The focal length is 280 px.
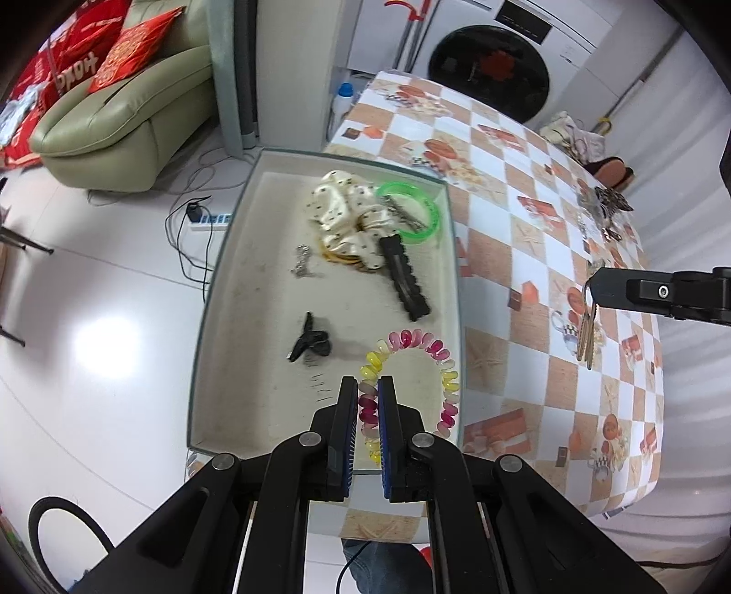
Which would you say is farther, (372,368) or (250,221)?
(250,221)

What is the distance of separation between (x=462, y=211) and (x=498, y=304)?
0.125 m

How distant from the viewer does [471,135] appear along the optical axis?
0.395 metres

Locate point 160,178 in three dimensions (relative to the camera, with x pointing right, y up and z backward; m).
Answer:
(-0.870, 0.559, -0.839)

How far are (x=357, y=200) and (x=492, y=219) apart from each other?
201mm

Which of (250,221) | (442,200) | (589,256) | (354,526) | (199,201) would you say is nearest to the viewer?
(354,526)

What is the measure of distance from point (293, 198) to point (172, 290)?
0.723 meters

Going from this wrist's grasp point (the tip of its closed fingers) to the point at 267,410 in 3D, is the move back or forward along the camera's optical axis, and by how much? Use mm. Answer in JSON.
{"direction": "forward", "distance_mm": 75}

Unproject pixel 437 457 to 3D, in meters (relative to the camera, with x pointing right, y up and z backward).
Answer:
(0.020, -0.041, -0.071)

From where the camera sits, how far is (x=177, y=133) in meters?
0.636

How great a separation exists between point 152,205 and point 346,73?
962 millimetres

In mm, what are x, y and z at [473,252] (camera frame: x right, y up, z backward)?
(121, 69, -307)

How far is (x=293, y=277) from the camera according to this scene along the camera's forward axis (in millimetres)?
245

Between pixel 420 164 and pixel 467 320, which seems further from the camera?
pixel 420 164

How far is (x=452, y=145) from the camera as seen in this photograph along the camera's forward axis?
370 mm

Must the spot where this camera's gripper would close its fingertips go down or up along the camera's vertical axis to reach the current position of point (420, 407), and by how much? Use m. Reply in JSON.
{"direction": "down", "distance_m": 0.049}

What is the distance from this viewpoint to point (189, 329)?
28.56 inches

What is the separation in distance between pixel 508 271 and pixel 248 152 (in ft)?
3.666

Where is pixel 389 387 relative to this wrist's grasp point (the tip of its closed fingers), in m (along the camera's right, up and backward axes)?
(0.009, 0.005, 0.019)

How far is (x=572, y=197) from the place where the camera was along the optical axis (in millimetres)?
420

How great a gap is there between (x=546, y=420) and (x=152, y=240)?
3.839 ft

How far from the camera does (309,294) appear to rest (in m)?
0.243

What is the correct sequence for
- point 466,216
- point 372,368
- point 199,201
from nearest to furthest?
point 372,368 < point 466,216 < point 199,201

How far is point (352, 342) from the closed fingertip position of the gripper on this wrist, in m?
0.109

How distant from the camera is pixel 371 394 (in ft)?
0.424

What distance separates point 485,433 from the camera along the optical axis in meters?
0.243

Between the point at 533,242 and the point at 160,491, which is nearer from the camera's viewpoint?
the point at 533,242
